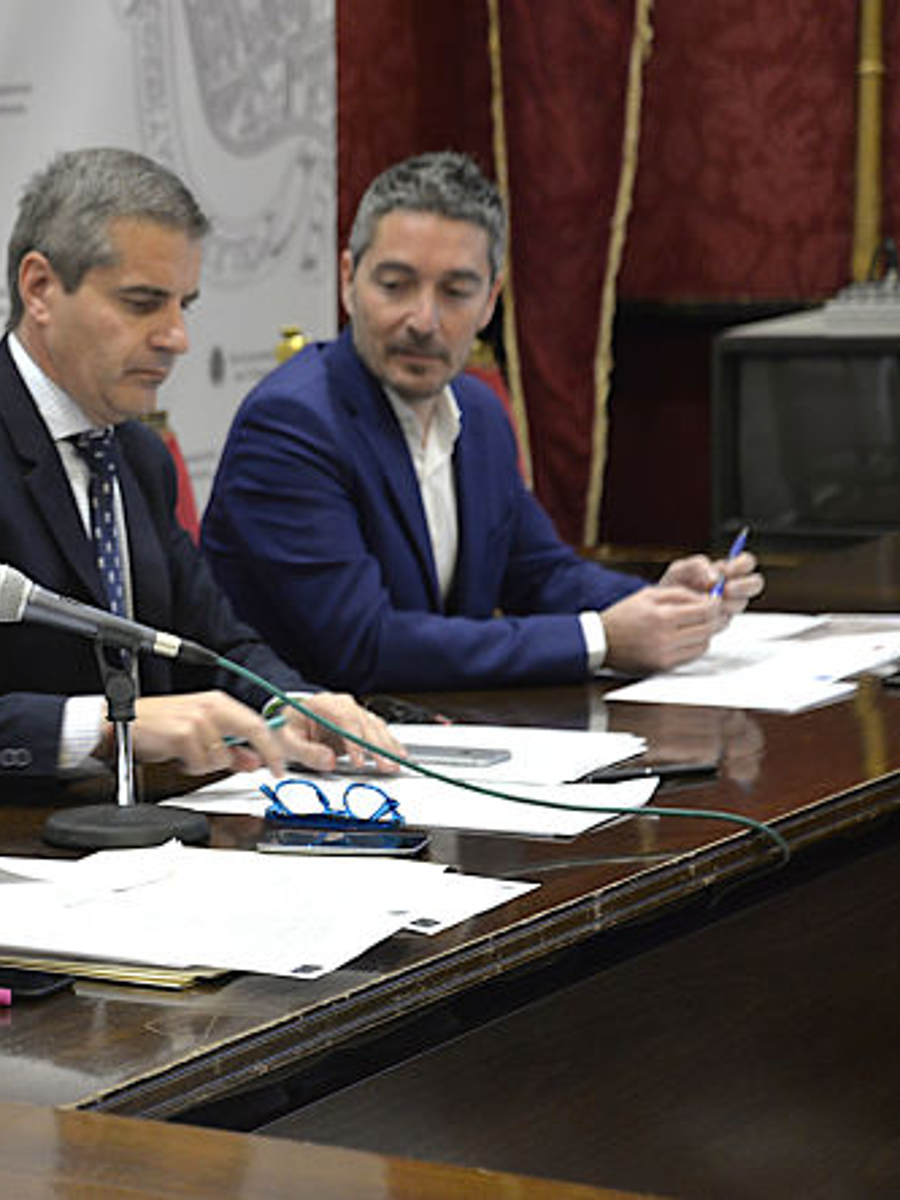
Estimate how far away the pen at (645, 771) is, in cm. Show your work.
Edge pixels: (593, 774), (719, 771)
Real size across the view ≈ 11.6 cm
Size in the image = sqrt((719 - 593)^2 + (774 - 771)^2) = 126 px
Focal length ≈ 4240 px
Depth = focal length * real size / size in the image = 4240 * 11.6 / 126 = 390.3 cm
